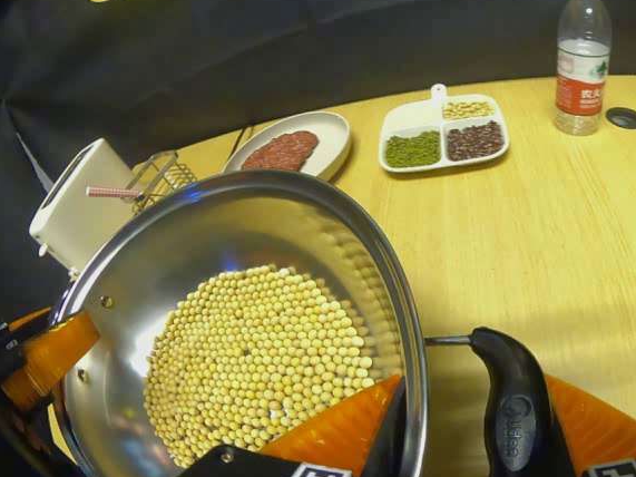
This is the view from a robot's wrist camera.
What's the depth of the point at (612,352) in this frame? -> 17.3 centimeters
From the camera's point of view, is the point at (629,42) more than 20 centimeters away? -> yes
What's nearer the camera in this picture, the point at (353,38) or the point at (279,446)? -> the point at (279,446)
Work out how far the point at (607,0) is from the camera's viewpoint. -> 25.2 centimeters
